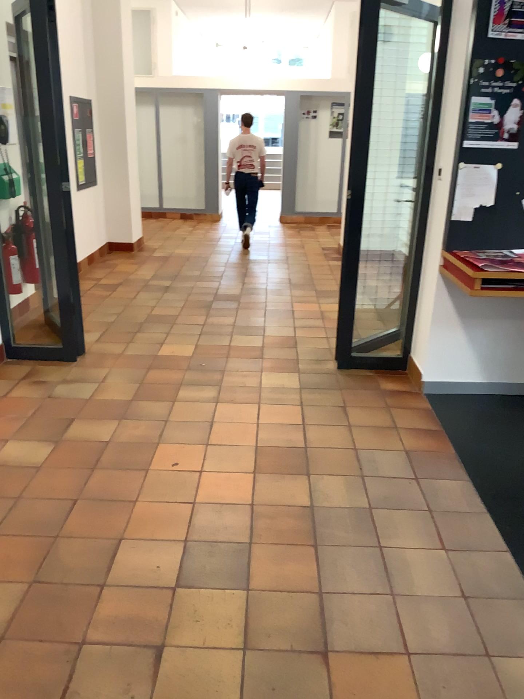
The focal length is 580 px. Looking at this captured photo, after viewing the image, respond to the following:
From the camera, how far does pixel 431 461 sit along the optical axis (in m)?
2.87

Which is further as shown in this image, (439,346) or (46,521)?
(439,346)

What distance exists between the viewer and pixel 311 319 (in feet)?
16.3

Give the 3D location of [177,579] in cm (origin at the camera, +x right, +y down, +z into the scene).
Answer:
(-30, 84, 207)

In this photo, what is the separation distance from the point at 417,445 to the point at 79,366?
2255 millimetres

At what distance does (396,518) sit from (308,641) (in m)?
0.75

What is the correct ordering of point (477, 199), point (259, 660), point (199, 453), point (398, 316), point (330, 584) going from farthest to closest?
point (398, 316)
point (477, 199)
point (199, 453)
point (330, 584)
point (259, 660)

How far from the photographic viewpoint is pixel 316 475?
2.73m

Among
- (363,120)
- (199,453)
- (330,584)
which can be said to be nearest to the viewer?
(330,584)

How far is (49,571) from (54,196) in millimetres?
2462

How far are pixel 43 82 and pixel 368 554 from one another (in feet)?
10.4

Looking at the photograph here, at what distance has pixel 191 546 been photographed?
2238 millimetres

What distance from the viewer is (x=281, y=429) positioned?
316 centimetres

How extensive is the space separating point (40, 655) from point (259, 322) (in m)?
3.37

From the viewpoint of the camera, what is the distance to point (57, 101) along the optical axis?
11.7ft

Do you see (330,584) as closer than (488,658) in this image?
No

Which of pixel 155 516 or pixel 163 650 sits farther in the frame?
pixel 155 516

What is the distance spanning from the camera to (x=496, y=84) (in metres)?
3.03

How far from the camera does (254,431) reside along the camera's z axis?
123 inches

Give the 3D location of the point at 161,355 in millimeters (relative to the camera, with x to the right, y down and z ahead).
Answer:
(-709, 93, 4137)

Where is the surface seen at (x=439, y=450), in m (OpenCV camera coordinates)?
(0.91, 0.55, 2.97)

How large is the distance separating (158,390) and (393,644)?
7.02 feet

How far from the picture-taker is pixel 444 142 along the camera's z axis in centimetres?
320
